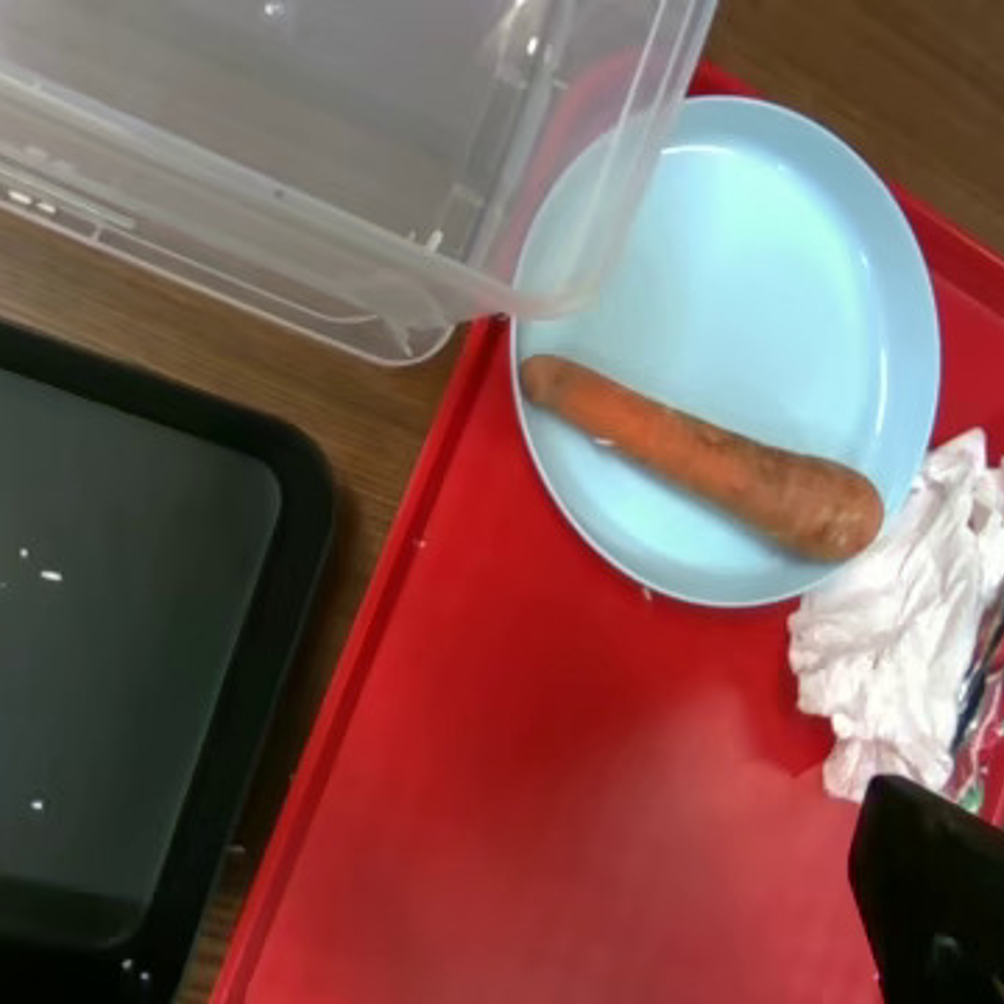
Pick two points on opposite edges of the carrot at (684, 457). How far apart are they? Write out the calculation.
Actual size ≈ 13.6 cm
Edges: (524, 396), (876, 531)
Apparent size = √((876 − 524)² + (531 − 396)²) = 377 px
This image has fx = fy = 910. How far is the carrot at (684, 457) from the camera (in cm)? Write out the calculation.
Distance from the camera = focal length × actual size / apparent size = 910 × 13.6 / 377 = 32.8 cm
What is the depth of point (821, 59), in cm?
36.4
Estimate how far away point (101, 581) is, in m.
0.283
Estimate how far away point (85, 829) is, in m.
0.283
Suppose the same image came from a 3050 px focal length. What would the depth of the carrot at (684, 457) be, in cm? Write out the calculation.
Distance from the camera = focal length × actual size / apparent size = 3050 × 13.6 / 377 = 110.0 cm
